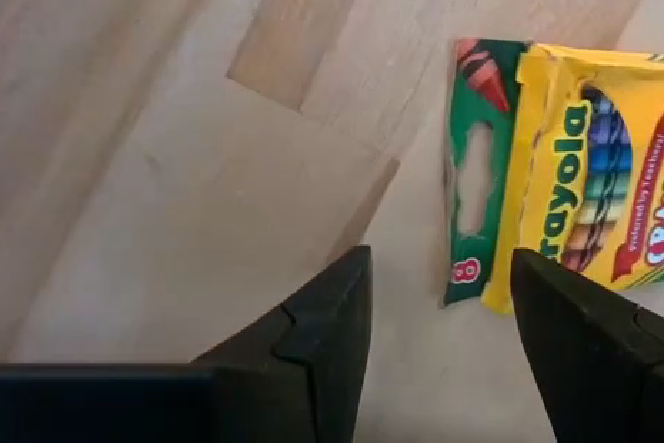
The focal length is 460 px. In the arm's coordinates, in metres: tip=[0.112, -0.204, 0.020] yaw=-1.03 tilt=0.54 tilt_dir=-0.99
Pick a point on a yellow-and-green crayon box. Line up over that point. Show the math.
Yellow-and-green crayon box: at (640, 122)
Going straight down, the gripper lands at: (410, 249)
Offset right in the picture ~ 0.062 m
Offset up in the picture ~ 0.031 m
Picture right, in the arm's axes = (cos(yaw), sin(yaw)) = (cos(-1.03), sin(-1.03)) = (0.515, -0.857)
Picture up, in the arm's axes = (-sin(yaw), cos(yaw)) = (0.857, 0.515)
Move = offset right * picture right + offset up * picture up = 0.062 * (0.515, -0.857) + 0.031 * (0.857, 0.515) = (0.058, -0.037) m
Goal = tip + move = (0.112, -0.204) + (0.058, -0.037) = (0.170, -0.241) m
Distance to move = sqrt(0.058**2 + (-0.037)**2) = 0.069 m
Lined up to begin with (within 0.02 m)? 0.069 >= 0.02, so no
